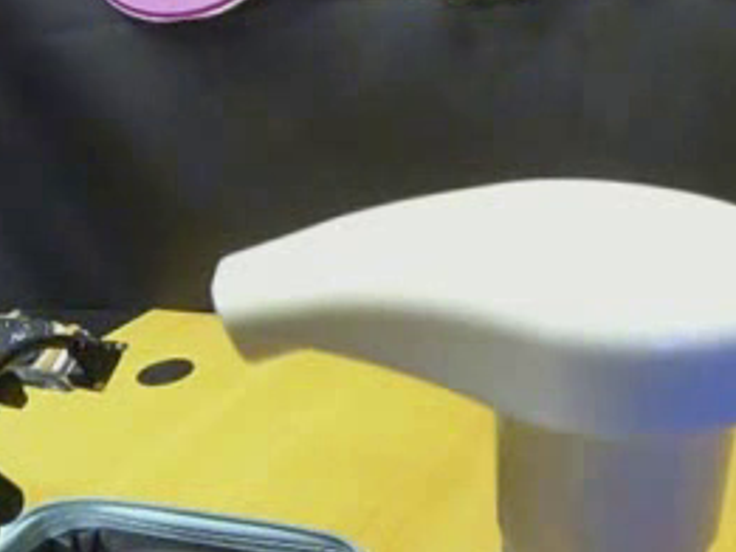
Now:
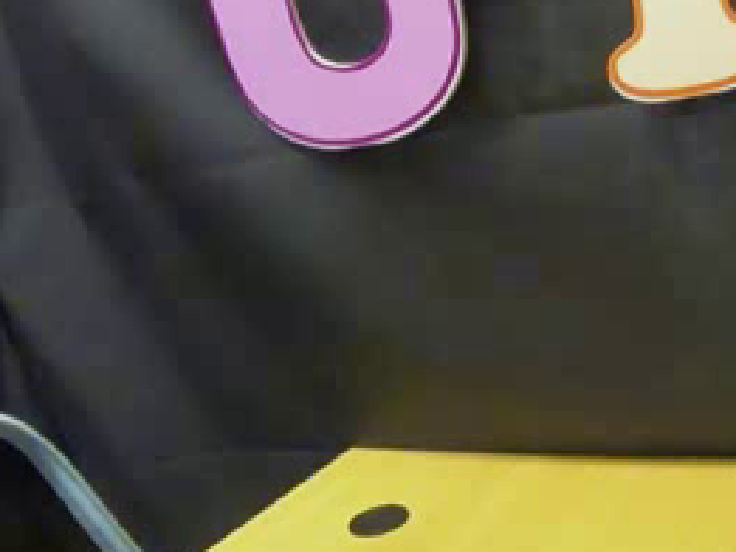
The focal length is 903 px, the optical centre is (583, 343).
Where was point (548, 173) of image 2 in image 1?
[347, 54]
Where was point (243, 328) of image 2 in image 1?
[59, 191]
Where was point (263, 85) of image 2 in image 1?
out of view
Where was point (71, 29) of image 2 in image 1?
out of view
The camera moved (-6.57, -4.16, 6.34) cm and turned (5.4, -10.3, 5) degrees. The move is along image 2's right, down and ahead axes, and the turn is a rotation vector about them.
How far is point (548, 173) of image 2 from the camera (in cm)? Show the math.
Same point in image 1: (347, 54)
Lens distortion: too large to triangulate
Depth ≈ 72.7 cm
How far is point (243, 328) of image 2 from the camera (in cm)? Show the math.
Same point in image 1: (59, 191)
Lens distortion: too large to triangulate
Depth ≈ 88.3 cm
